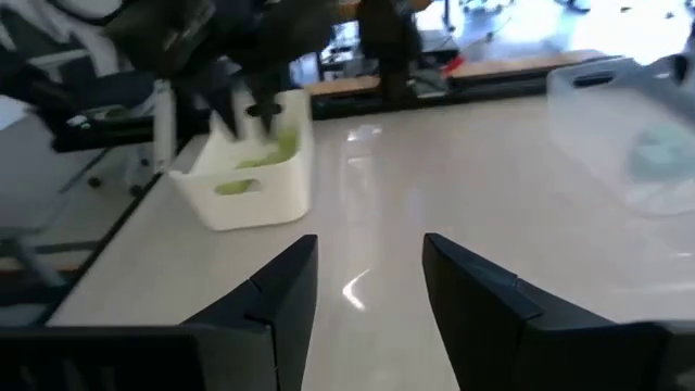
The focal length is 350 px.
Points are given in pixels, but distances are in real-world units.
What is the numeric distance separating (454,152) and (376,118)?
155mm

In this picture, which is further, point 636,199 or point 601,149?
point 601,149

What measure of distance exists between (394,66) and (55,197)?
2.458m

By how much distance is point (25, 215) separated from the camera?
6.630ft

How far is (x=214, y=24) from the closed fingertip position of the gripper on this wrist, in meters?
0.218

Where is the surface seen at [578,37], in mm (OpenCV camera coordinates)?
(1864, -1232, 2790)

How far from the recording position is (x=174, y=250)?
386 mm

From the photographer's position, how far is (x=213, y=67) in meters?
0.309

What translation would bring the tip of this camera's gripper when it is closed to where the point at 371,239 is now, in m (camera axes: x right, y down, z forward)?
(0.016, 0.029, 0.246)

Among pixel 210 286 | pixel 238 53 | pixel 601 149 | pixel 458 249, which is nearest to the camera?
pixel 458 249

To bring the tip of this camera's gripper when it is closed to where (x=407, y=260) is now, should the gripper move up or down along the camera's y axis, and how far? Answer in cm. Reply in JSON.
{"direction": "down", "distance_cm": 4.5}

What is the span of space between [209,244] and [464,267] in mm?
353

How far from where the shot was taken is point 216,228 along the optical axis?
1.287ft

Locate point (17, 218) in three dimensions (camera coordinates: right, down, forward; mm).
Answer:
(-1884, 157, 2011)

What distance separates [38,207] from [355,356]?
2560 mm

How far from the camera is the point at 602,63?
431mm

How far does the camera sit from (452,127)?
20.00 inches

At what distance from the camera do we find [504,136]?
0.469m

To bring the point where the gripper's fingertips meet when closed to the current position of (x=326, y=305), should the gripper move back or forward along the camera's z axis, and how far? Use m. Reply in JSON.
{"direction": "forward", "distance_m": 0.192}

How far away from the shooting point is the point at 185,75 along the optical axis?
0.282 m

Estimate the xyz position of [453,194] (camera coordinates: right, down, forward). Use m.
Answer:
(0.120, 0.003, 0.390)

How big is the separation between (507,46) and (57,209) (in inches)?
132.97

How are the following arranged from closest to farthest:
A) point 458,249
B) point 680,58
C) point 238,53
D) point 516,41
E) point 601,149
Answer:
point 458,249 → point 238,53 → point 601,149 → point 680,58 → point 516,41

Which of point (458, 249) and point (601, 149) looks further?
point (601, 149)

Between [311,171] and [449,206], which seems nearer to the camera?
[449,206]

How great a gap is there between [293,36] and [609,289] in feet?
1.000

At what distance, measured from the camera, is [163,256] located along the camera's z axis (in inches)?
14.93
